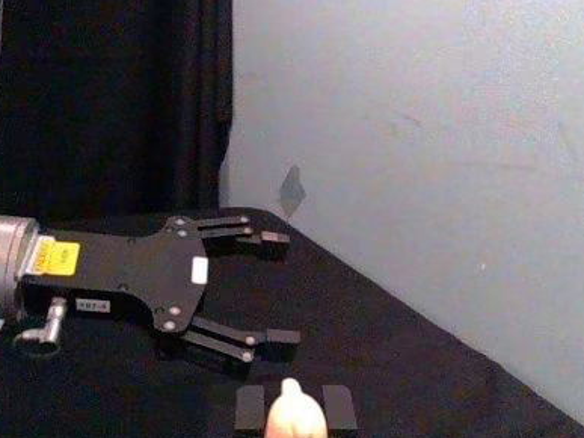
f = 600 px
Prompt: How far is pixel [82, 402] from where the picture was taken?
A. 805 millimetres
B. 237 millimetres
C. 437 millimetres
D. 129 millimetres
Response: C.

Prompt: How far is pixel [500, 123] from where the picture was taken?
A. 241 millimetres
B. 118 millimetres
C. 494 millimetres
Response: C.

Prompt: How far is pixel [427, 305] from where the picture was taken?
A. 285 millimetres
B. 592 millimetres
C. 137 millimetres
Response: B.

